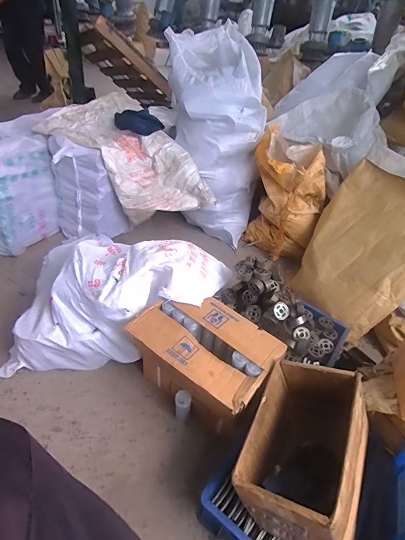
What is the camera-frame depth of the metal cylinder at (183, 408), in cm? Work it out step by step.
Edges: (182, 390), (182, 422)
Actual span parallel to the image plane ≈ 9.4 cm
Span in pixels = 422 - 390 = 32 px
Focal length ≈ 330 px
Distance from the camera = focal length * actual span / span in pixels = 330 * 9.4 / 32 = 96.9 cm
